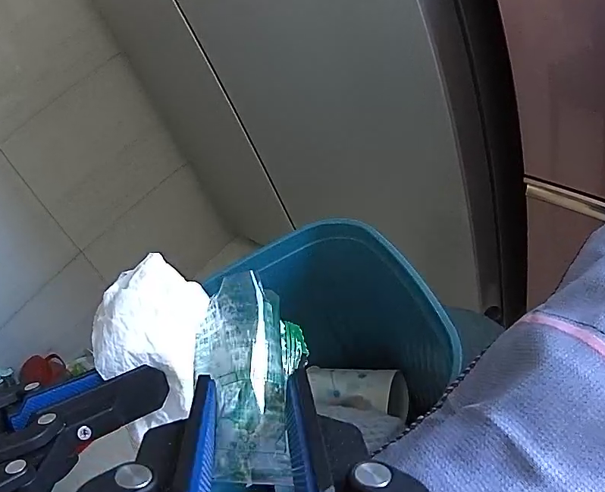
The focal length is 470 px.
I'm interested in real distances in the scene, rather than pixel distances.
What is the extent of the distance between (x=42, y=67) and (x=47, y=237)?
47.3 cm

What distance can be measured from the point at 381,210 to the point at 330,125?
7.00 inches

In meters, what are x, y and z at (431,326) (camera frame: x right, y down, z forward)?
(0.075, 0.045, 0.258)

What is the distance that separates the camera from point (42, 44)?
995 mm

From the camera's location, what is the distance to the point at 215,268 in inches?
58.81

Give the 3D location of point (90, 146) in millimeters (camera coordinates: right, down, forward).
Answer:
(-579, -283, 1176)

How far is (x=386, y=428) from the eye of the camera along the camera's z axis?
0.958 ft

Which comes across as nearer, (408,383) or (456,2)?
(408,383)

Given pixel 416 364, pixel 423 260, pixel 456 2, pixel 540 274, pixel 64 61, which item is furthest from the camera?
pixel 64 61

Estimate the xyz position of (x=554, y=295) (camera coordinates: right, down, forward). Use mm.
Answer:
(116, 21, 191)

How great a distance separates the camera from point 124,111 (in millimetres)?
1206

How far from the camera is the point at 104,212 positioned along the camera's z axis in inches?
49.57

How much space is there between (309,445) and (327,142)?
741 millimetres

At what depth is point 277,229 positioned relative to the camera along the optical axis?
125.1cm

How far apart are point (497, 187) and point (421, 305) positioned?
48.7cm

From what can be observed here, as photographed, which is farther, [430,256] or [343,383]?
[430,256]

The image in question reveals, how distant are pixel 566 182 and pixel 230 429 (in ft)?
2.087

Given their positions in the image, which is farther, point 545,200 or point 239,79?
point 239,79

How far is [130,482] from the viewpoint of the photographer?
72 mm

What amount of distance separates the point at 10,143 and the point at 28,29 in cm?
30.7

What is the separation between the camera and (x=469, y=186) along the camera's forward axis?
637mm

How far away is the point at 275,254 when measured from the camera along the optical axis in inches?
13.87

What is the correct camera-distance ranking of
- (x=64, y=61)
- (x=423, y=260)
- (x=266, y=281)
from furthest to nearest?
1. (x=64, y=61)
2. (x=423, y=260)
3. (x=266, y=281)
